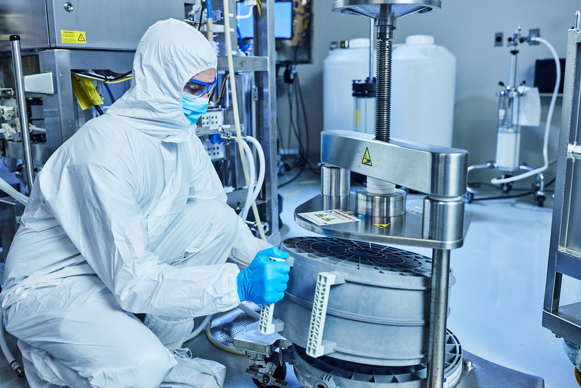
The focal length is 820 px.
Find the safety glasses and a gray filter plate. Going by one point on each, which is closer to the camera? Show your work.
Safety glasses: at (199, 87), depth ≈ 290.1 cm
Gray filter plate: at (361, 300), depth ≈ 247.6 cm
Comparison: 247.6 < 290.1
Answer: gray filter plate
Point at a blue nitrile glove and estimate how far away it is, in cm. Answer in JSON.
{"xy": [263, 278], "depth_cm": 253.3}
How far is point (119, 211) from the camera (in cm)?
259.3
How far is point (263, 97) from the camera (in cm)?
413.7
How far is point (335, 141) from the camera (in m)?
2.764
